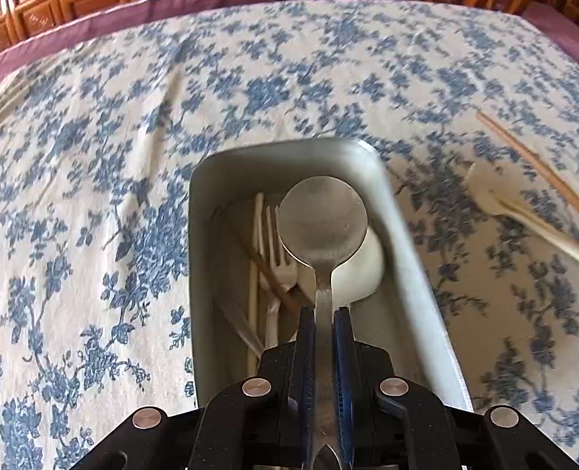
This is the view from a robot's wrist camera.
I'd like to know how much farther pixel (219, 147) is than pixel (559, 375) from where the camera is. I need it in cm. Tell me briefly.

The gap is 12.6 centimeters.

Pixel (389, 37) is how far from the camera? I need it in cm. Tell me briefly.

43.1 centimeters, roughly.

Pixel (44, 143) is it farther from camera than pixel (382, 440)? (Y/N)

Y

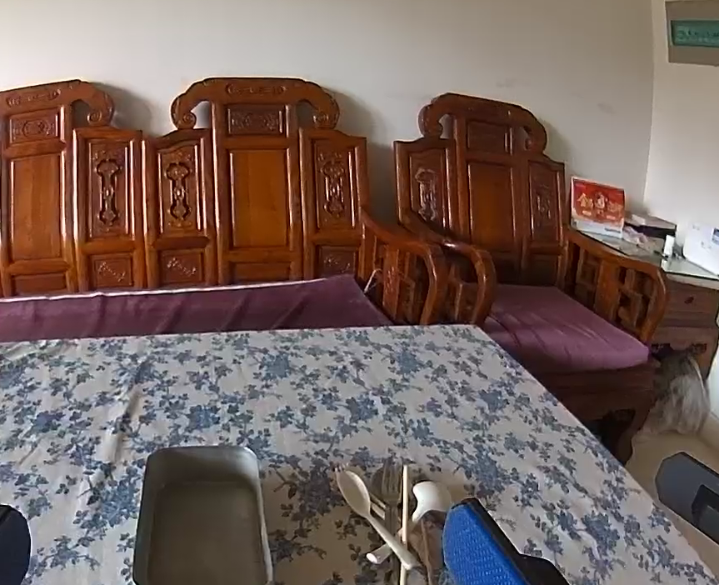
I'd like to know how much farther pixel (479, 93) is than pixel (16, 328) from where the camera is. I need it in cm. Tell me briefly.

The gap is 63.0 centimeters.

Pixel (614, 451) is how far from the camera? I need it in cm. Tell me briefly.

145.3 centimeters, roughly.

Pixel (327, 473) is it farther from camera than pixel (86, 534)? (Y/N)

Y

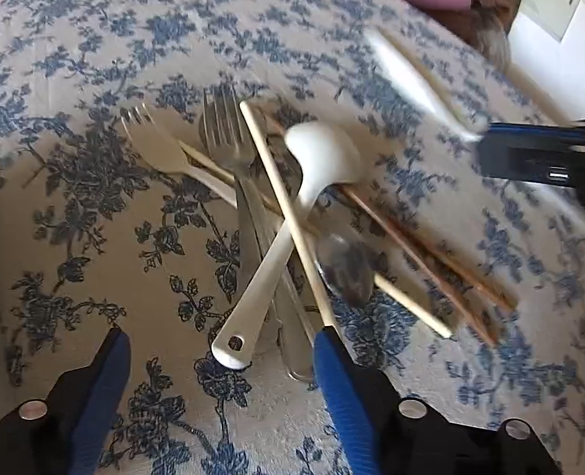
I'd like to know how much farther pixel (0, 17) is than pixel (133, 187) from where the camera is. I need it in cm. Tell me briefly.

The gap is 11.3 centimeters.

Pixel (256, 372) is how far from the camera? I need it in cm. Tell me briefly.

16.1 centimeters, roughly.

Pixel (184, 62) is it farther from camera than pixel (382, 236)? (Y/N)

Y

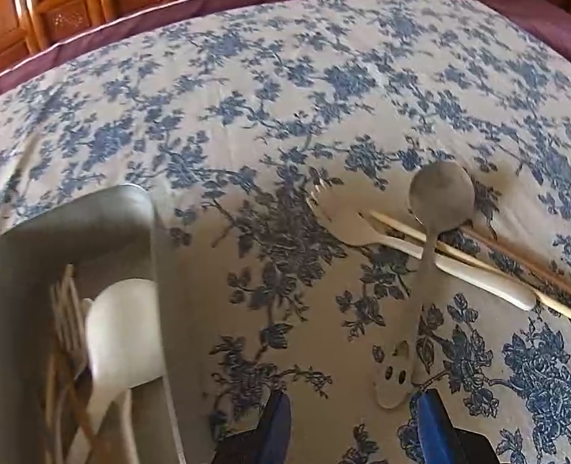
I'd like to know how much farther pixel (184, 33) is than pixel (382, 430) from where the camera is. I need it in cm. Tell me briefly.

The gap is 32.5 centimeters.

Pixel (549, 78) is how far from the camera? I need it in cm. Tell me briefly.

38.5 centimeters, roughly.

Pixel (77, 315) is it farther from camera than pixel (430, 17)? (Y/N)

N

